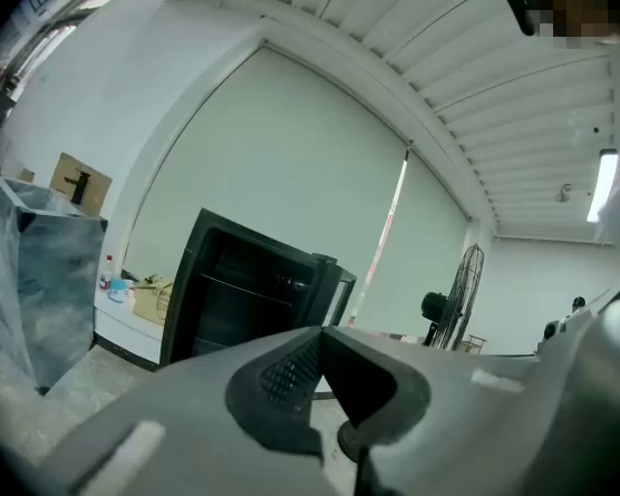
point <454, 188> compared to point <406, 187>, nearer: Point <406, 187>
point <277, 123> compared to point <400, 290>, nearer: Point <277, 123>
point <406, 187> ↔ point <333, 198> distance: 84.3 centimeters
